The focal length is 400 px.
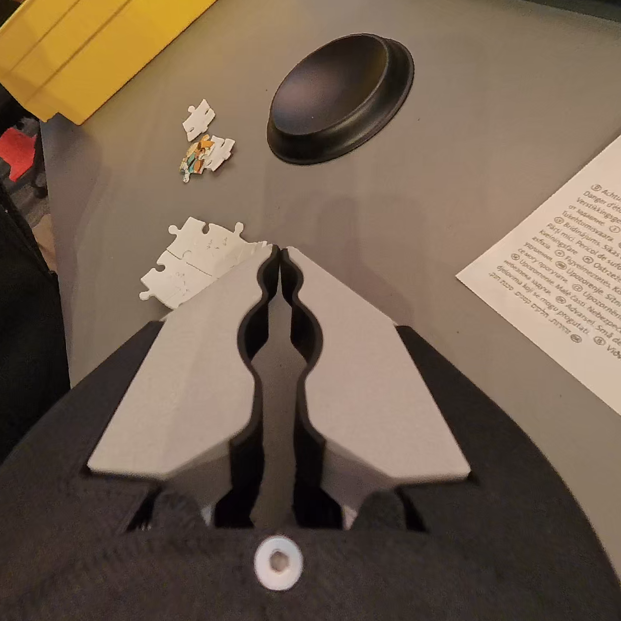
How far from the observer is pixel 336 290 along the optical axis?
110mm

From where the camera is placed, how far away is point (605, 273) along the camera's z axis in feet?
0.448

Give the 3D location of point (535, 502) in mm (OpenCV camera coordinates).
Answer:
(34, 28, 65)

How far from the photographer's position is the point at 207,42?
342mm

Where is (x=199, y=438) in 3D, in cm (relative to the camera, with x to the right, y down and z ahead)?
(-1.9, 2.2, 6.9)

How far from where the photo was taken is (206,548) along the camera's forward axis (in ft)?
0.170

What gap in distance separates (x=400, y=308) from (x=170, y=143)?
0.242 meters

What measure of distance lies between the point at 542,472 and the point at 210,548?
2.09 inches

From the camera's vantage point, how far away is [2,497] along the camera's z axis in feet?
0.190

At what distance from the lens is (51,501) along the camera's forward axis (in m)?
0.058

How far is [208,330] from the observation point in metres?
0.092

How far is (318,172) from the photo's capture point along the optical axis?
0.705 ft

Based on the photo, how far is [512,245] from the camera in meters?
0.154

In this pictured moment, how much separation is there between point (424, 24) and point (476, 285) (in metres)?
0.165

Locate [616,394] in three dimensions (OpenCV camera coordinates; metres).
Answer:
(0.087, 0.023, 0.124)
